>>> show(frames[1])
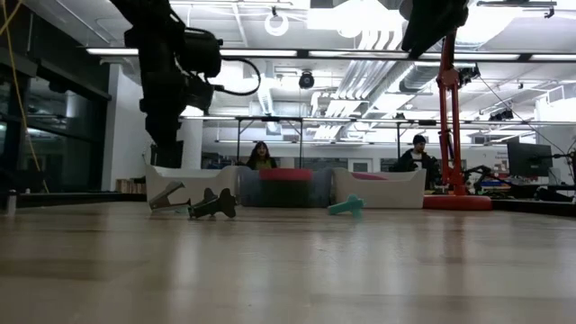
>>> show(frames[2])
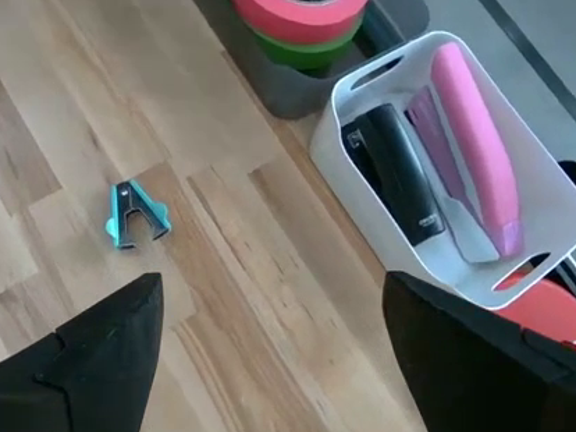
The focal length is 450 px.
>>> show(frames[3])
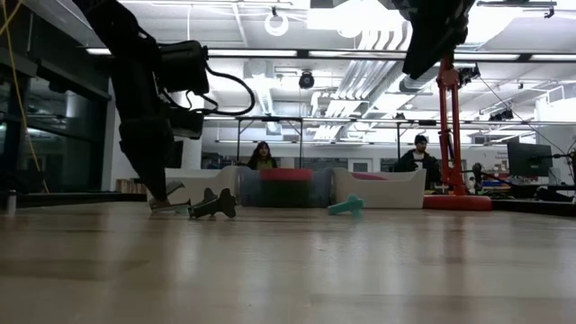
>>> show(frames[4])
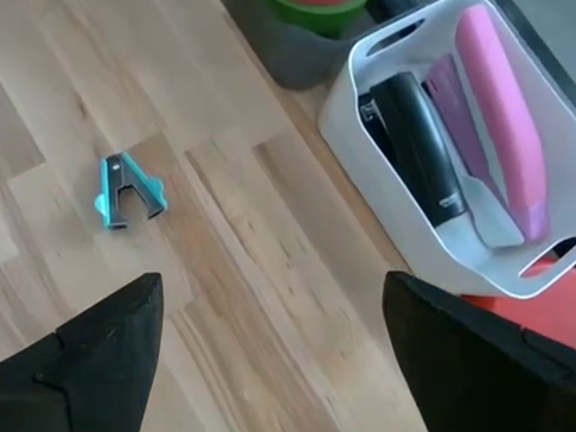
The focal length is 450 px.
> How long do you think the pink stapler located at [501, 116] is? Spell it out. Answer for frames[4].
one hundred seventy-two millimetres
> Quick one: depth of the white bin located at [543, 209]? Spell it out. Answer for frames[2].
three hundred sixty-one millimetres
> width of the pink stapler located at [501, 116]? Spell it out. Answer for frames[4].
thirty-one millimetres
